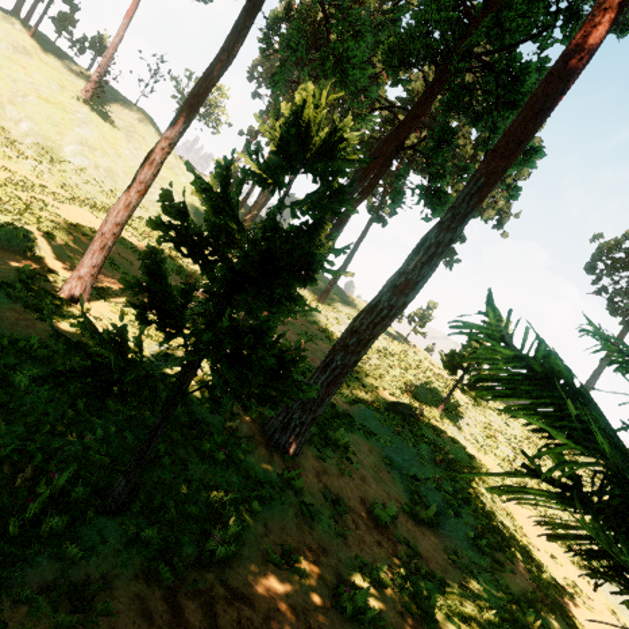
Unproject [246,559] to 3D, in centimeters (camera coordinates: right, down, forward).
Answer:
(-113, 402, 688)

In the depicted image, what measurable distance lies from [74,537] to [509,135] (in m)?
10.8

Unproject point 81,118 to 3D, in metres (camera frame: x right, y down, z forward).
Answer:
(-22.06, -18.45, 39.50)

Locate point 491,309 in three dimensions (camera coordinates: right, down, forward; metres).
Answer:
(0.78, -0.02, 1.99)

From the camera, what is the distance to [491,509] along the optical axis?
15.5 m

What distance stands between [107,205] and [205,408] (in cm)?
2904

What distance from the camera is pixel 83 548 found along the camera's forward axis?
518cm

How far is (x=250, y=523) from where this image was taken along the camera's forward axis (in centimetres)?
759

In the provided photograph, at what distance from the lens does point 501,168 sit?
9.80m

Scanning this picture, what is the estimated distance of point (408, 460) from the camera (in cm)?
1529

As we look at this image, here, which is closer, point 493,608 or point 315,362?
point 493,608

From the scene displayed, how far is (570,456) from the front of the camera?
30.2 metres

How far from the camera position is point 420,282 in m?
10.3

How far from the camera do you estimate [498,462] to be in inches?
961

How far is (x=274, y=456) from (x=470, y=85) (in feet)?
63.9

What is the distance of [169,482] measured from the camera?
6.85 metres

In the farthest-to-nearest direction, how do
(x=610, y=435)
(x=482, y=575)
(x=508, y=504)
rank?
1. (x=508, y=504)
2. (x=482, y=575)
3. (x=610, y=435)

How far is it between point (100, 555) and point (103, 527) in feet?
1.16

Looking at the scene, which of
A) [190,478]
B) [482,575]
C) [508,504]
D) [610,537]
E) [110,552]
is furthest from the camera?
[508,504]

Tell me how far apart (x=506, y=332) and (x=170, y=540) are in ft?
19.6

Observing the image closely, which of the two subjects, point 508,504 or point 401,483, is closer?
point 401,483

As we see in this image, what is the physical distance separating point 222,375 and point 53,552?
310 cm

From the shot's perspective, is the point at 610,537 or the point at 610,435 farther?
the point at 610,435
